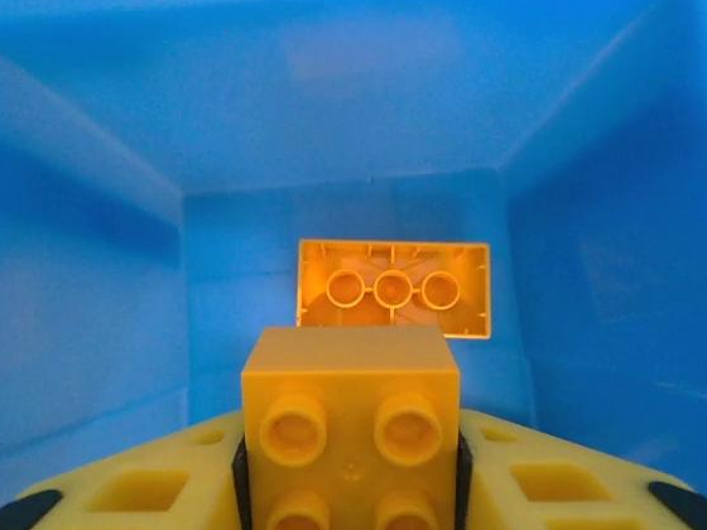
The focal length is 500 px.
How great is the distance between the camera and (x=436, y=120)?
5.52 inches

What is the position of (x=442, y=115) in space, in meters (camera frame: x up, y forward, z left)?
(0.042, 0.138, -0.025)

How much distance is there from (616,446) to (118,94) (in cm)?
15.0

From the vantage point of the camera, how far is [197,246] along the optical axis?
0.188 m

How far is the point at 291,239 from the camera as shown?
18.9cm

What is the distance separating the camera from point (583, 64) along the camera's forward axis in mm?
115

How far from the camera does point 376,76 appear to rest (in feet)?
0.374

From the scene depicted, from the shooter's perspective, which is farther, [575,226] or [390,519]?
[575,226]

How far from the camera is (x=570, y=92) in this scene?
0.128 meters

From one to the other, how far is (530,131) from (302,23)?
8.9 cm

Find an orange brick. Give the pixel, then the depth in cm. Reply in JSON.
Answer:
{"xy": [351, 441], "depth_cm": 7.5}

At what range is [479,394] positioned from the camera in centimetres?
18.3

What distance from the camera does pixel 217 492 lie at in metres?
0.063

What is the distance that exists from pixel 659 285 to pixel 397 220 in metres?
0.099

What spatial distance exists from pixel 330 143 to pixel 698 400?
0.367 ft

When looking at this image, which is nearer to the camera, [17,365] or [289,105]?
[17,365]

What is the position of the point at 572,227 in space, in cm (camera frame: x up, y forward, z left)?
(1.1, 14.1, -6.2)

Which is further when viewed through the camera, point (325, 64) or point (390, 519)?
point (325, 64)
